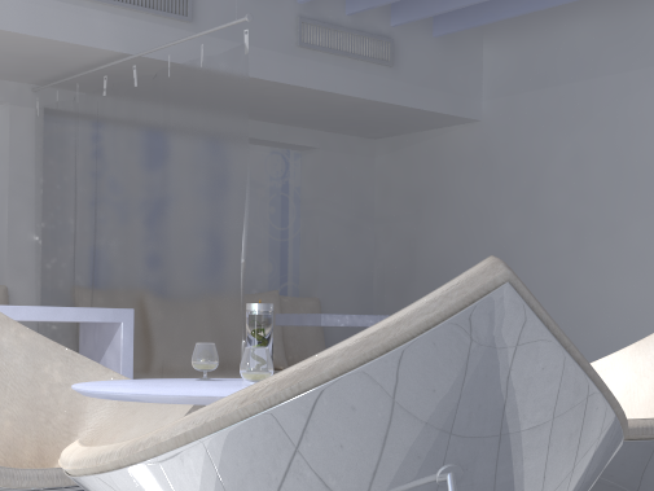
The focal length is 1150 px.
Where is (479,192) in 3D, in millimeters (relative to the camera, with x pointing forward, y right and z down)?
(7300, 967, -333)

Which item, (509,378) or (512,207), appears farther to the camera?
(512,207)

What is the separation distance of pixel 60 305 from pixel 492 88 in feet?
9.91

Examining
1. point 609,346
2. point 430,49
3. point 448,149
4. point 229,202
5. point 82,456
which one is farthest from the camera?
point 448,149

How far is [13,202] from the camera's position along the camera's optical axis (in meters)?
6.33

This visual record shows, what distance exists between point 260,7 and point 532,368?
196 inches

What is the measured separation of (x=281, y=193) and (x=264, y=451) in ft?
20.8

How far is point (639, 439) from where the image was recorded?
99.5 inches

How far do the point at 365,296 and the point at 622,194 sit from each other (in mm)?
2135

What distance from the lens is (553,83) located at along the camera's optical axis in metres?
6.90

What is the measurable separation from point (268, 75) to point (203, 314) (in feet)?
5.65

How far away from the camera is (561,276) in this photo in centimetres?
676

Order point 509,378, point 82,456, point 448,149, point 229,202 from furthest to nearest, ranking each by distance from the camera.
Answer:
point 448,149, point 229,202, point 82,456, point 509,378

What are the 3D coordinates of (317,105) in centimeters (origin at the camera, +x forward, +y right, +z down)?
(691, -5, -83)

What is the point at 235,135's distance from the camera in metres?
4.96

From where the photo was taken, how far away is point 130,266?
556 cm

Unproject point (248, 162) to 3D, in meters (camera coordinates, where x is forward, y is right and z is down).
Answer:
(4.88, -0.33, -0.35)

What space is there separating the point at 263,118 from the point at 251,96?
68 cm

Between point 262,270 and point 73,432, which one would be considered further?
point 262,270

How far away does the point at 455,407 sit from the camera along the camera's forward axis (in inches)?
59.1

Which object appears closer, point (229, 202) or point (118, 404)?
point (118, 404)

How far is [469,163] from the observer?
7.38 metres

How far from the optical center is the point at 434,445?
1.52 m
